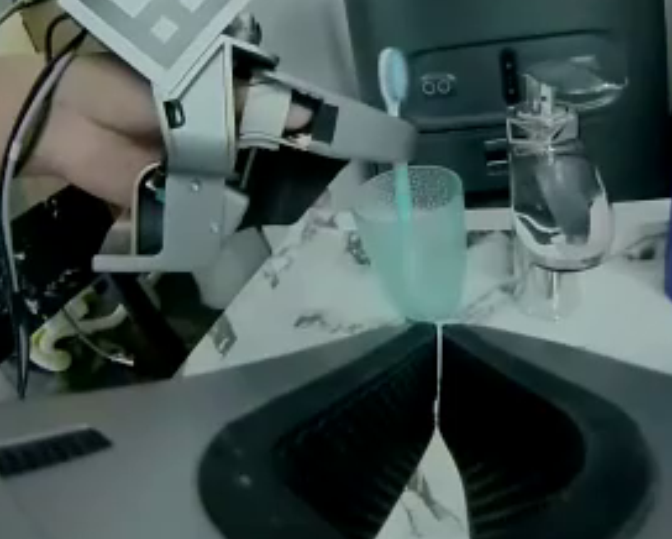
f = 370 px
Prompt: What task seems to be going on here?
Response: Someone seems to be using hand-held grippers to put a toothbrush into a cup or take it out.

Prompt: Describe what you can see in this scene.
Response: A frosted teal cup with a toothbrush standing in it sits on a white marbled surface, next to clear glassware. On the left, a person's arm reaches in with a grey gripper device attached to the hand. Dark gripper jaws fill the bottom of the view, and a dark case or panel stands in the background.

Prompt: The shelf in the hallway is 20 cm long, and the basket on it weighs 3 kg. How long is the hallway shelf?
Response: 20 cm

Prompt: Measure how far the surface at (468, 58) and the teal cup seen at (423, 243) are from each other. Reply in plain English.
Response: Taking depth into account, the surface at (468, 58) and the teal cup seen at (423, 243) are 0.389 metres apart.

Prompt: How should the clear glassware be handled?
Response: Grip it gently and keep it steady, since it looks breakable and could tip over.

